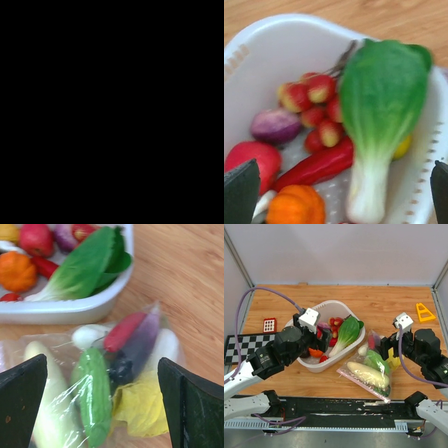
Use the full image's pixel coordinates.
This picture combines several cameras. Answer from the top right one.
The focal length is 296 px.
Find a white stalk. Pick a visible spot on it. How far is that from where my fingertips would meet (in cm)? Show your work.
Where the fingertips would meet: at (345, 167), depth ~ 14.9 cm
White stalk: at (368, 192), depth ~ 37.3 cm
Forward = object depth - fingertip depth = 37.3 - 14.9 = 22.4 cm
Right of the fingertips ~ 2.7 cm
Down from the fingertips ~ 5.7 cm
Straight-line distance = sqrt(forward**2 + right**2 + down**2) = sqrt(22.4**2 + 2.7**2 + 5.7**2) = 23.3 cm
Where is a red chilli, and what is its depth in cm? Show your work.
Location: (316, 166)
Opposite edges: (308, 157), (322, 181)
Apparent size = sqrt((322 - 308)**2 + (181 - 157)**2) = 28 px
Actual size ~ 4.0 cm
Distance = focal length * actual size / apparent size = 296 * 4.0 / 28 = 42.3 cm
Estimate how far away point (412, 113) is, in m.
0.347
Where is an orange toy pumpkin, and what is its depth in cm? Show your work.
Location: (294, 215)
Opposite edges: (265, 218), (325, 218)
Apparent size = 325 - 265 = 60 px
Actual size ~ 7.5 cm
Distance = focal length * actual size / apparent size = 296 * 7.5 / 60 = 37.0 cm
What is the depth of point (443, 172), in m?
0.131
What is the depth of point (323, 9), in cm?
59.5
